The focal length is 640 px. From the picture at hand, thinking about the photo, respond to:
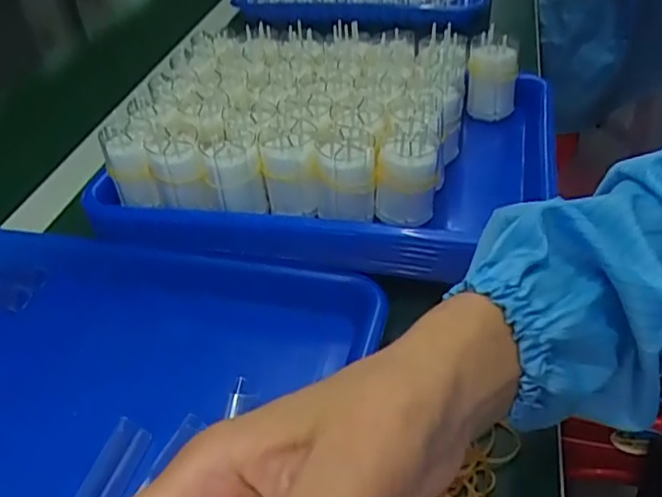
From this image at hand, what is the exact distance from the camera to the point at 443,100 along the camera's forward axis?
45.3 centimetres

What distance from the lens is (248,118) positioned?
1.483ft

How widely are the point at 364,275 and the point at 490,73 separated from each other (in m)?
0.23

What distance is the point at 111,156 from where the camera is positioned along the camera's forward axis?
1.478 feet

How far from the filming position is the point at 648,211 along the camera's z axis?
271 mm

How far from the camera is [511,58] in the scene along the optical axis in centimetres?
52.6

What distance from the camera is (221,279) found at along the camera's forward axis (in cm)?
43.6

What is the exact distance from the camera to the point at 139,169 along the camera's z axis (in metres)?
0.46

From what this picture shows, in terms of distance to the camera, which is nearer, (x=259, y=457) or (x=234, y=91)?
(x=259, y=457)

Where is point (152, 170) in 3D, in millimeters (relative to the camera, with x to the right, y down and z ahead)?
(-123, -54, 441)

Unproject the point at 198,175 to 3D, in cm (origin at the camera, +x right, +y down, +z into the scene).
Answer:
(-9.1, -5.0, 43.7)

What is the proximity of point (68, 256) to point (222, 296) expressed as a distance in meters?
0.12

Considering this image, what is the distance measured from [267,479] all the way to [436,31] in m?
0.45

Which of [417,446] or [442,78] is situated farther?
[442,78]

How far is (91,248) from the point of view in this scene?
0.45m

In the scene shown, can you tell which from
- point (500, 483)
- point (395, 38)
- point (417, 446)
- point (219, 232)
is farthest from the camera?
point (395, 38)

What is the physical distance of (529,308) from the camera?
0.23 m

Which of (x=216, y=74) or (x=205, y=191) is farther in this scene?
(x=216, y=74)

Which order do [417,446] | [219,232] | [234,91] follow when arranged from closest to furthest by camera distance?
1. [417,446]
2. [219,232]
3. [234,91]

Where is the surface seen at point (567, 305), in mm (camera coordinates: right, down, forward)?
(90, 21, 242)

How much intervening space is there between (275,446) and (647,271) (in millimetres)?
161

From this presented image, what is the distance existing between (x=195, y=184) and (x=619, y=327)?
285 millimetres

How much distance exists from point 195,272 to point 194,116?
0.12 m
